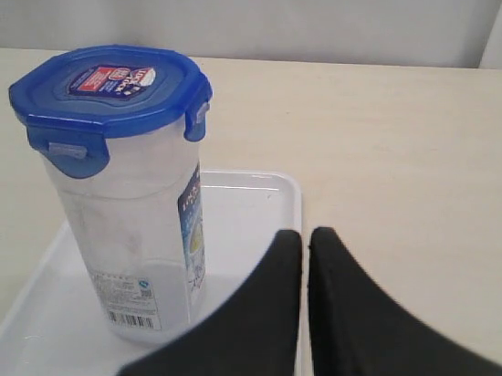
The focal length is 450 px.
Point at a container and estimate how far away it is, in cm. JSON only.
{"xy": [112, 114], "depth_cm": 18.1}
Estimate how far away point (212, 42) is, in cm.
71.9
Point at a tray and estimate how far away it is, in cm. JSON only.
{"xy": [59, 348], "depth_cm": 30.1}
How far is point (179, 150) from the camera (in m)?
0.210
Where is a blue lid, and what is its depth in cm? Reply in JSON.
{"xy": [89, 96], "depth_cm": 19.4}
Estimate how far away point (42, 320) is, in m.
0.317
